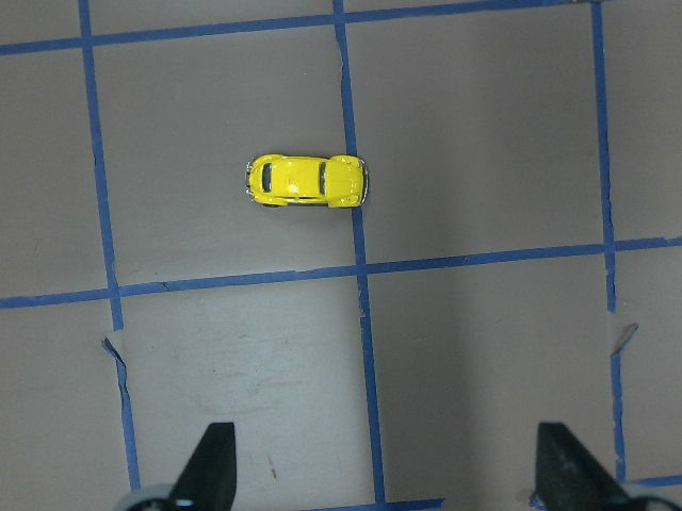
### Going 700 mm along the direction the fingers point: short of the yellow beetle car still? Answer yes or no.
No

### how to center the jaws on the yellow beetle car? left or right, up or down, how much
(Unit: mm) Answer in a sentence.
To point right at the yellow beetle car, I need to shift 70 mm to the left and 97 mm up.

